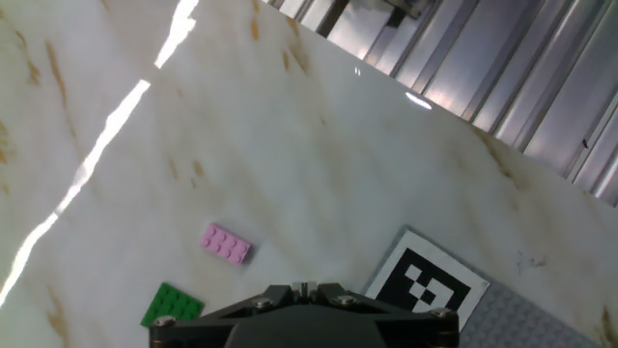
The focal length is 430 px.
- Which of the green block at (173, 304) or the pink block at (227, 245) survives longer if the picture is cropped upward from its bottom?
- The pink block.
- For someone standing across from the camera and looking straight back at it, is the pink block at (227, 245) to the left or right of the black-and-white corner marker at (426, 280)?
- Right.
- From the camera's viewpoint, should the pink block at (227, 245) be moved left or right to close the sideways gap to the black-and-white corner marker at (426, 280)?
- Right.
